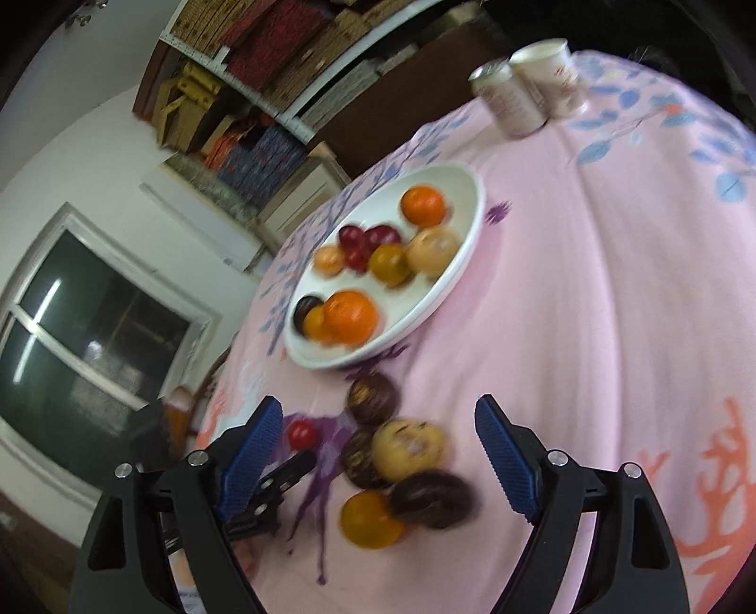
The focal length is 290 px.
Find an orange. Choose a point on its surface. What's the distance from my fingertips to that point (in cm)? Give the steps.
Where the fingertips would meet: at (382, 402), depth: about 12.9 cm
Orange: at (350, 314), depth: about 22.3 cm
Ahead = object depth - fingertip depth = 22.3 - 12.9 = 9.4 cm
Right of the fingertips: about -2.4 cm
Down from the fingertips: about -4.3 cm
Distance = sqrt(ahead^2 + right^2 + down^2) = sqrt(9.4^2 + (-2.4)^2 + (-4.3)^2) = 10.6 cm
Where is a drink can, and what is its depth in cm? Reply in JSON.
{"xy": [508, 97], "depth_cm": 22.0}
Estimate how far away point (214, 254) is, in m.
1.33
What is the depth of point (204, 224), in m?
1.29
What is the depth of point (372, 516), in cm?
12.8
